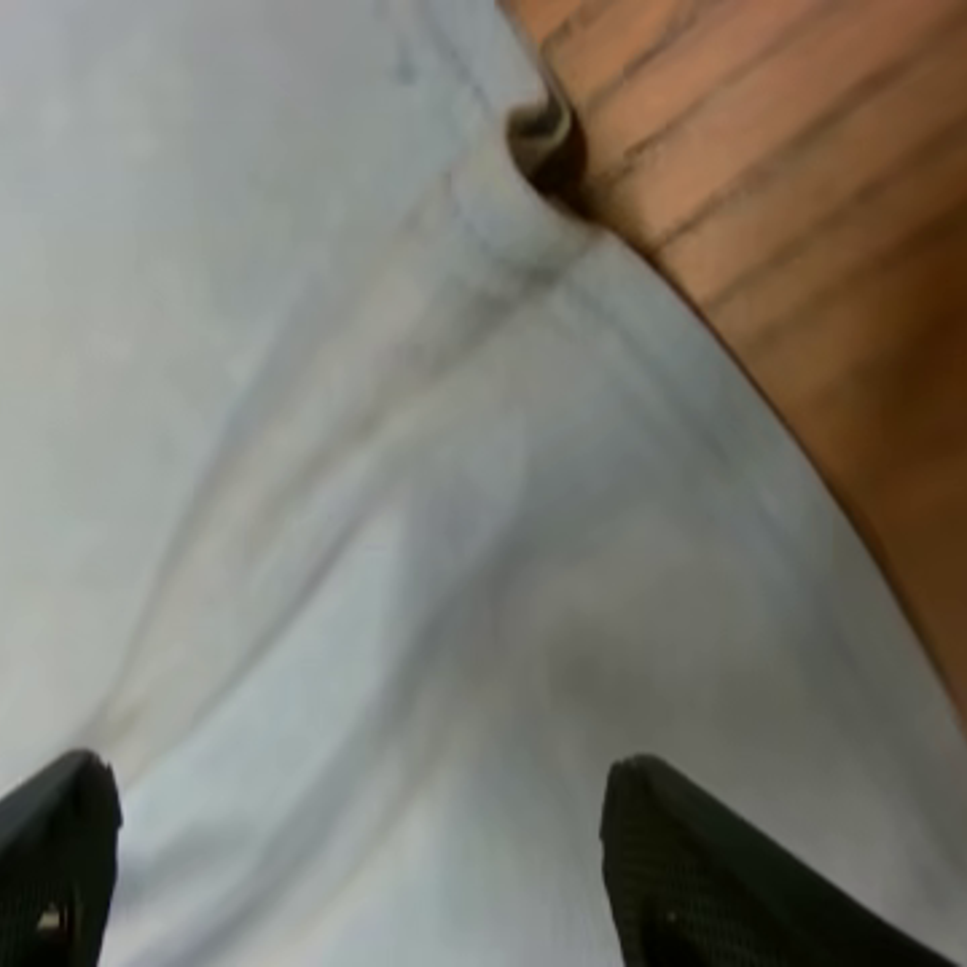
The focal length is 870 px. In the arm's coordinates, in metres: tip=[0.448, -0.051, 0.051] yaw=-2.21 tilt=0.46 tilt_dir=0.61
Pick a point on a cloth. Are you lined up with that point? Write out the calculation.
Cloth: at (237, 468)
Going straight down, the gripper lands at: (511, 595)
Offset right in the image ≈ -0.054 m
Offset up in the image ≈ 0.014 m
Image right, in the arm's axes = (cos(yaw), sin(yaw)) = (cos(-2.21), sin(-2.21)) = (-0.597, -0.803)
Image up, in the arm's axes = (-sin(yaw), cos(yaw)) = (0.803, -0.597)
Move = offset right * image right + offset up * image up = -0.054 * (-0.597, -0.803) + 0.014 * (0.803, -0.597) = (0.043, 0.035) m
New position = tip + move = (0.448, -0.051) + (0.043, 0.035) = (0.491, -0.016) m
Length of the move = sqrt(0.043^2 + 0.035^2) = 0.055 m
Lined up (within 0.02 m)? 0.055 >= 0.02, so no
